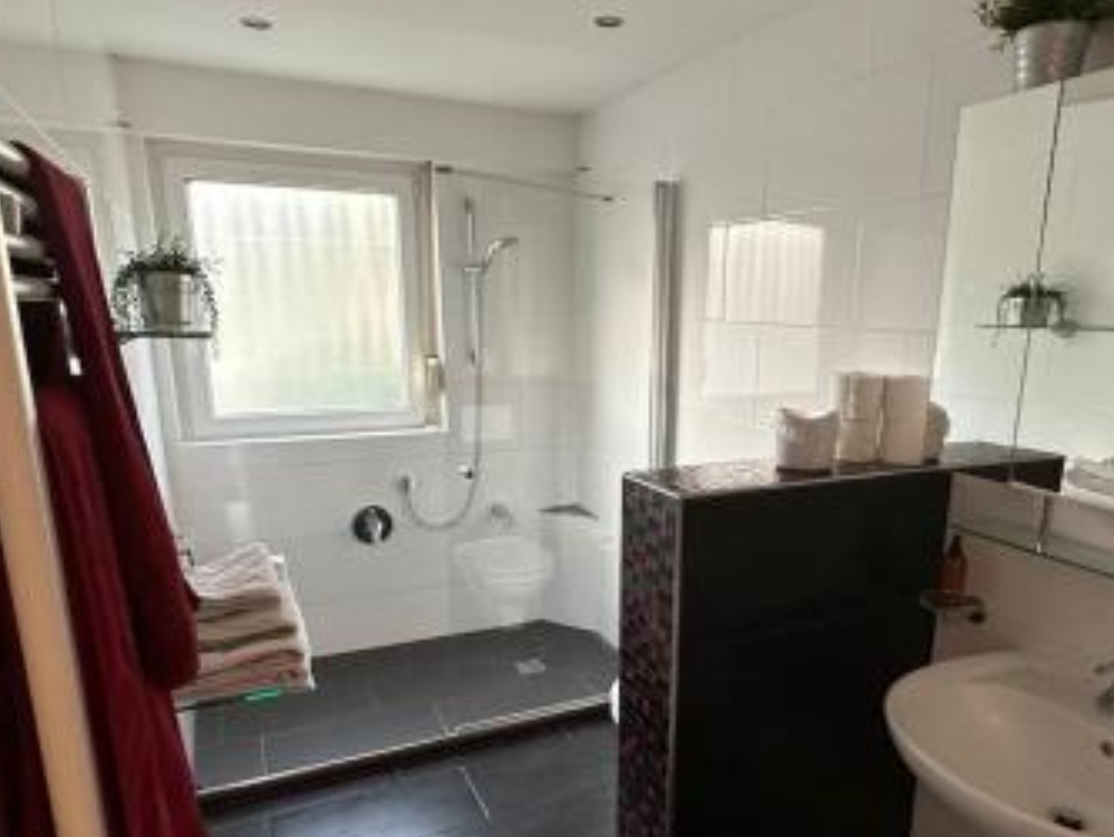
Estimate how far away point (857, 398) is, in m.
1.686
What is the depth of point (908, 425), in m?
1.701
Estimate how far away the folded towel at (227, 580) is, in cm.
160.5
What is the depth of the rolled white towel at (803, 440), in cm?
160.7
